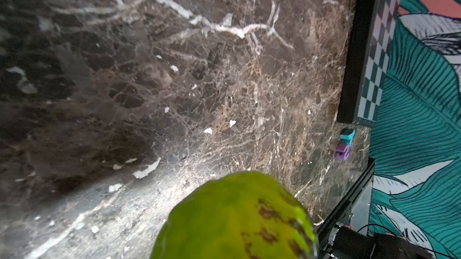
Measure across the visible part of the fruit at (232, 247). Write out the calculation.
Real size ≈ 6.3 cm
Endpoints: (153, 247), (315, 247)
Size in pixels = 315 - 153 = 162 px
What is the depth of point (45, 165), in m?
0.104
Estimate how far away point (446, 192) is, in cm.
49.2
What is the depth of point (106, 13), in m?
0.110
